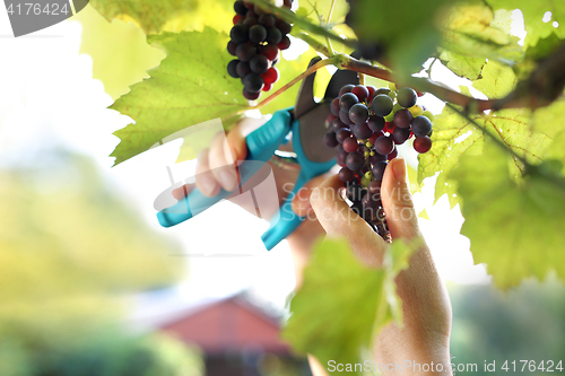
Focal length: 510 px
the pruning shears at x=268, y=146 width ... 57 mm
the blue shear handle at x=246, y=169 estimated length ... 130 mm
the pruning shears at x=268, y=146 len ... 193 mm
